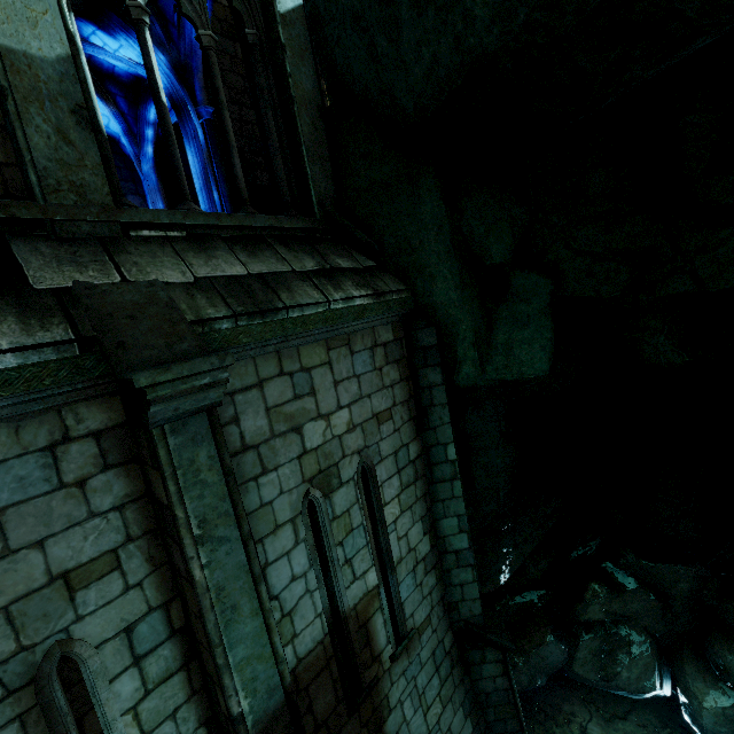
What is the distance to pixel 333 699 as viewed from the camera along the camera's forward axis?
466 cm

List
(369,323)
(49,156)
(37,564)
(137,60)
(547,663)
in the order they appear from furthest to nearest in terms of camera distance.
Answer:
(547,663) → (137,60) → (369,323) → (49,156) → (37,564)

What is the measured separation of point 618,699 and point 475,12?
59.2 feet

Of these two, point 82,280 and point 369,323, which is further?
point 369,323

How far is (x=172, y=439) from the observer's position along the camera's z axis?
2.88 metres

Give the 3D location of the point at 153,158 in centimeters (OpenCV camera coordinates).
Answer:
(-543, -529, 932)

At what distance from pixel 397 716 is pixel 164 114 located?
8.83 meters

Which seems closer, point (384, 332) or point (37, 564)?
point (37, 564)

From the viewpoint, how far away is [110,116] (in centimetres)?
865

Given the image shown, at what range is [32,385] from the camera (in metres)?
2.56

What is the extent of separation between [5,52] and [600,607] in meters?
17.4

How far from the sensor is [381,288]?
5.30 metres

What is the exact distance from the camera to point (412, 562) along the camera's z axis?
5906mm

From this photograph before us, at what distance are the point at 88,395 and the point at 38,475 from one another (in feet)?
2.15

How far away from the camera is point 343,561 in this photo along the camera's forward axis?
4855mm

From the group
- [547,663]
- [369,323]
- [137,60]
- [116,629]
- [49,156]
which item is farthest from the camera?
[547,663]

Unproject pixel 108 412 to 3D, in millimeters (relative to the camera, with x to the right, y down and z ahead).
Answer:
(-2146, 376, 3045)

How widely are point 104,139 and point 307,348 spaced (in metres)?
3.09

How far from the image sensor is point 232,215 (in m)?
4.48

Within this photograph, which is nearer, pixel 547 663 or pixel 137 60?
pixel 137 60

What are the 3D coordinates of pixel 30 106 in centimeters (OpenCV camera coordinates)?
(-293, -227, 319)

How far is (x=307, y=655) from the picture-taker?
440 centimetres

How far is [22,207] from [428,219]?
441 cm
